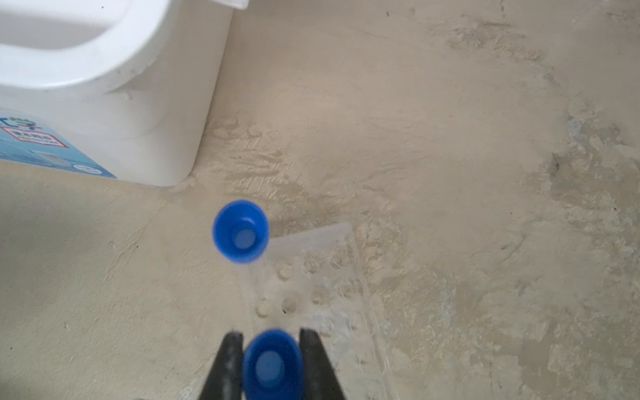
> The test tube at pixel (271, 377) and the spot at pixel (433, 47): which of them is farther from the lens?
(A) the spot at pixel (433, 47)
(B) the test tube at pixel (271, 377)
(A)
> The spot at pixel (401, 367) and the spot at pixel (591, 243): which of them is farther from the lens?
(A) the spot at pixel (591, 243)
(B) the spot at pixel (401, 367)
(A)
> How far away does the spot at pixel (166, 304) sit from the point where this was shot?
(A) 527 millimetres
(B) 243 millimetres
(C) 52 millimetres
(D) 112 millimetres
(B)
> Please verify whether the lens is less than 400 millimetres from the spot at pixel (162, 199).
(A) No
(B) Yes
(B)
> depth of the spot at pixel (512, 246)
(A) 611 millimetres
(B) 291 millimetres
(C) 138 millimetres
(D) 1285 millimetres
(B)
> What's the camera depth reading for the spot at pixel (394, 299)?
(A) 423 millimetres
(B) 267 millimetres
(B)
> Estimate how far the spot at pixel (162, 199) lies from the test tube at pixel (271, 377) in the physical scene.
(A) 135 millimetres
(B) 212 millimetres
(B)
